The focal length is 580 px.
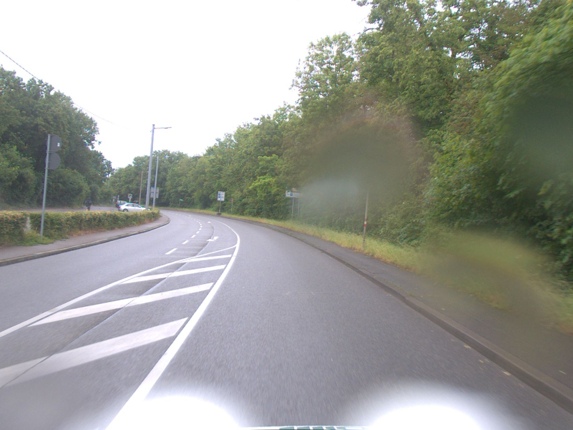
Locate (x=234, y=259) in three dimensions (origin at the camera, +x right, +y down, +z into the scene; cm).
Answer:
(-162, 134, 1818)

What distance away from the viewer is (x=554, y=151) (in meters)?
11.0

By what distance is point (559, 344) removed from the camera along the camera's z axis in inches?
255

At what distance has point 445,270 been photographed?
1262 cm

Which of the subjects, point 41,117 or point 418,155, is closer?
point 418,155

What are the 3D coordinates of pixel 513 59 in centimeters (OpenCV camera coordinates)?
(360, -236, 913)

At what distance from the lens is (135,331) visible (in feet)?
24.2

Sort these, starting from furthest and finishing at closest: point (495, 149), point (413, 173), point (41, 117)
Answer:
1. point (41, 117)
2. point (413, 173)
3. point (495, 149)

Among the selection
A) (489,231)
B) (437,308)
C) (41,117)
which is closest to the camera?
(437,308)

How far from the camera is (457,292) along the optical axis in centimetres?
1058

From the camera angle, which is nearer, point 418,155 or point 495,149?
point 495,149

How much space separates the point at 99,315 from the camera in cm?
841

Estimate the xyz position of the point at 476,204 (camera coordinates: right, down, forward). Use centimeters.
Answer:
(525, -29, 1589)

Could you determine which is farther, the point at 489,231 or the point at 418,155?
the point at 418,155

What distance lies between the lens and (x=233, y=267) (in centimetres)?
1601

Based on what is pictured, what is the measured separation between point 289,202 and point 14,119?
111ft

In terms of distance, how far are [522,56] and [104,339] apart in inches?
288

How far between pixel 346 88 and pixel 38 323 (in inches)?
1572

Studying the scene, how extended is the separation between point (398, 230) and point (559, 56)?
46.9 ft

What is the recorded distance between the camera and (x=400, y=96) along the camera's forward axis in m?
31.2

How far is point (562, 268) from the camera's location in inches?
476

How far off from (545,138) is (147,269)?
9.57 m

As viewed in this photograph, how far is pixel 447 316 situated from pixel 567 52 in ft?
13.7
